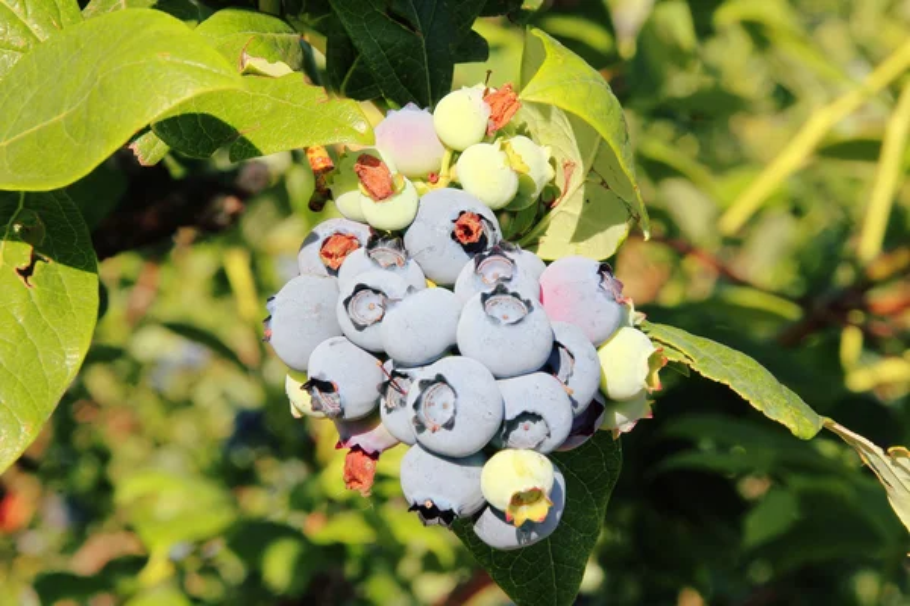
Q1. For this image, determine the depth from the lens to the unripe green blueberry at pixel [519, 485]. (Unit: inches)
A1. Close to 9 inches.

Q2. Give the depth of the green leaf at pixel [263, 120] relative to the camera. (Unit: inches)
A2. The green leaf at pixel [263, 120] sits about 10 inches away.

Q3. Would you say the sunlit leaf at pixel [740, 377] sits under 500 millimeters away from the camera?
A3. Yep.

